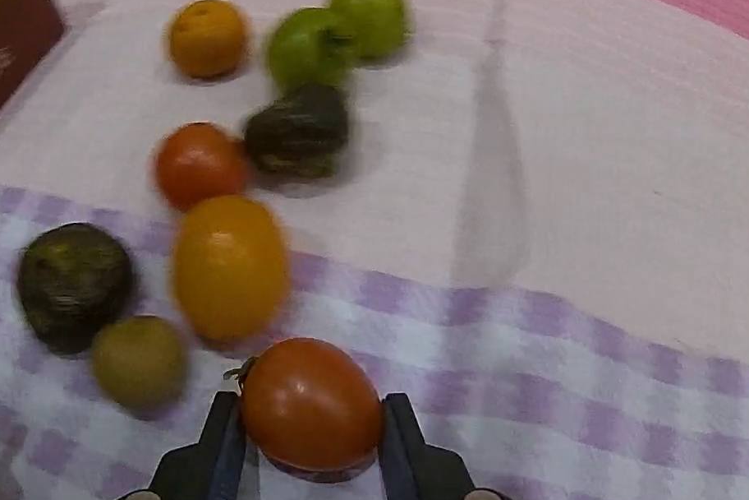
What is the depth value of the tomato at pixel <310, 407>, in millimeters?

103

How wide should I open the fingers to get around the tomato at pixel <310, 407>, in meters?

0.031

